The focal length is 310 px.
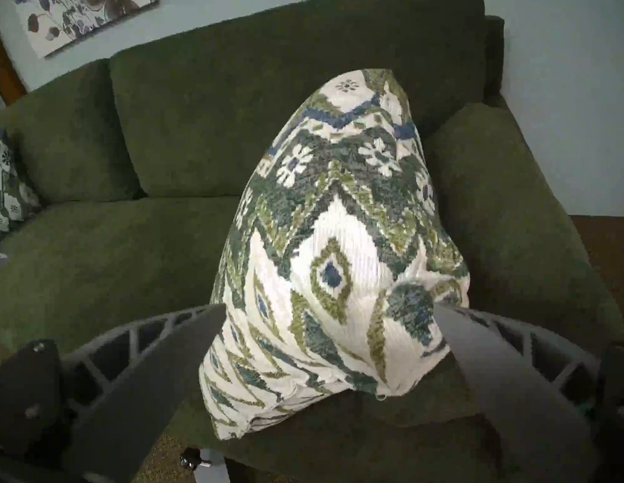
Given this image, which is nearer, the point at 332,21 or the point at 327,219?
the point at 327,219

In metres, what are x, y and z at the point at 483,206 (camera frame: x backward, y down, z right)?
(-0.329, -0.040, 0.196)

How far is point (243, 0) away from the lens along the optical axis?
0.868 m

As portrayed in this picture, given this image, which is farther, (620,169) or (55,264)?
(620,169)

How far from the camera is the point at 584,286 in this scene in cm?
22.0

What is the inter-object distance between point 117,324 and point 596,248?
5.192ft

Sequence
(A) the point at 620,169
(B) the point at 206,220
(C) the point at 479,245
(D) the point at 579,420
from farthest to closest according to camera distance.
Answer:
(A) the point at 620,169
(B) the point at 206,220
(C) the point at 479,245
(D) the point at 579,420

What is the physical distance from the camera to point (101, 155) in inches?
36.27

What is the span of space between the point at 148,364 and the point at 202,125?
81.1 cm

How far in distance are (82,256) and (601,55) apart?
5.355 feet

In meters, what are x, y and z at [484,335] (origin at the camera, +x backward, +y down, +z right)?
(-0.079, 0.026, 0.047)

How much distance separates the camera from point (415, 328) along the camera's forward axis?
171 mm

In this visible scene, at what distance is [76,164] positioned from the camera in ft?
3.142

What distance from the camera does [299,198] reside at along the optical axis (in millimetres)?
233

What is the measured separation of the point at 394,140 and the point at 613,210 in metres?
1.395

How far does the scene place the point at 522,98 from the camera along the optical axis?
2.793 ft

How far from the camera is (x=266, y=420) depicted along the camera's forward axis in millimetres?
372

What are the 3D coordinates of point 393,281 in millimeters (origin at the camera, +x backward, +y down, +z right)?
(-182, 25, 49)

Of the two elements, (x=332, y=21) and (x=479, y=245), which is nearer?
(x=479, y=245)

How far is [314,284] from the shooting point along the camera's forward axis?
0.646 ft

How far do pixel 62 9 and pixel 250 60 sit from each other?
1070 mm

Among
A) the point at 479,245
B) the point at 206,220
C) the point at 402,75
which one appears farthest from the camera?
the point at 206,220

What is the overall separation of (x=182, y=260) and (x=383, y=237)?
62.3 centimetres
